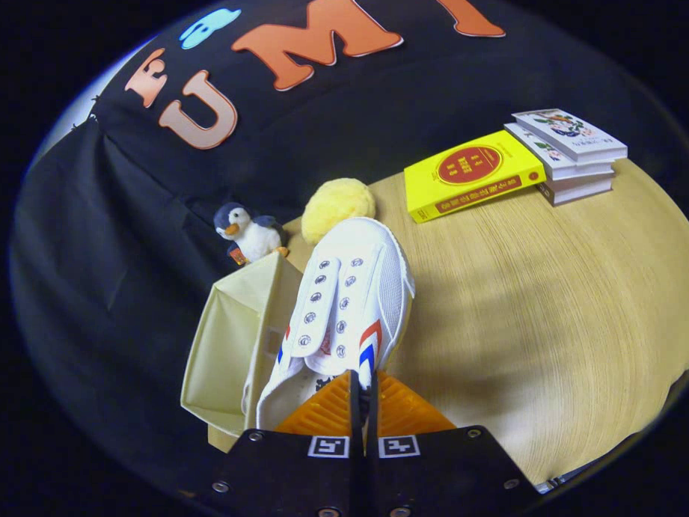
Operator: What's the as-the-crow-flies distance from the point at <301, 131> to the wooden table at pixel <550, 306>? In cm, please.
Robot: 56.7 cm.
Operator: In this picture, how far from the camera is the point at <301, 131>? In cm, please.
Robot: 47.6 cm.
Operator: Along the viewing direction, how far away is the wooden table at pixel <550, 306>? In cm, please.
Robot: 16.3 cm.
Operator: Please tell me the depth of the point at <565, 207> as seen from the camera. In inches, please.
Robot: 8.2 in.
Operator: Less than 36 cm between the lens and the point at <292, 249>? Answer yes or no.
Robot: No.
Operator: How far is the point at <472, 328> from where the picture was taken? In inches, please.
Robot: 7.7 in.
